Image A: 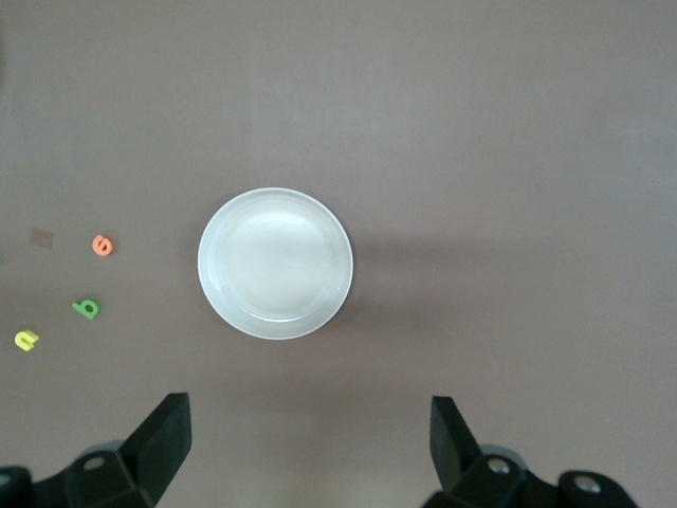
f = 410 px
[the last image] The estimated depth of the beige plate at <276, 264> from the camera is 0.542 m.
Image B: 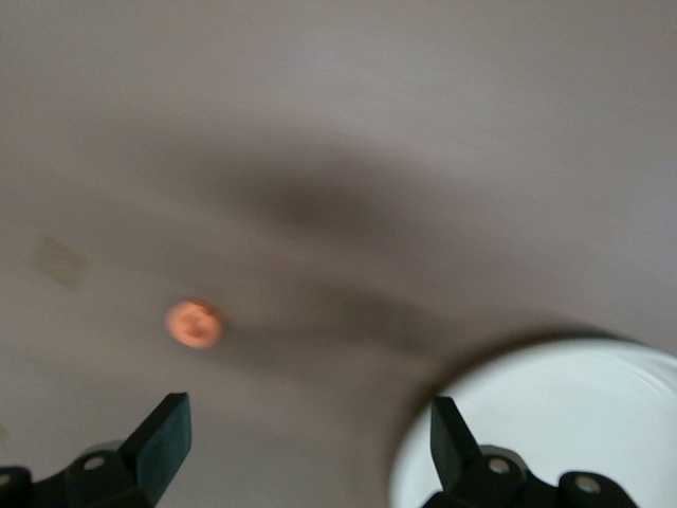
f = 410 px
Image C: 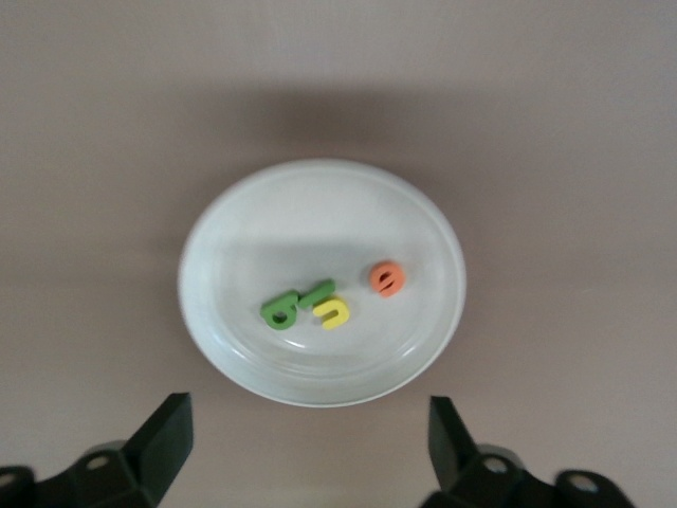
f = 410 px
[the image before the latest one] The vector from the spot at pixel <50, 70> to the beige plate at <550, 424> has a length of 0.333 m.
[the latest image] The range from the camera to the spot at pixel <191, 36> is 0.240 m.
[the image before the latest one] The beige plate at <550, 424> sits 0.239 m from the camera.
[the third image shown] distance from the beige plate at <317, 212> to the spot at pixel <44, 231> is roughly 0.196 m
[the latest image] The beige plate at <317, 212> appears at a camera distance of 0.282 m.
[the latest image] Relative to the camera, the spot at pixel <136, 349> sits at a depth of 0.335 m.
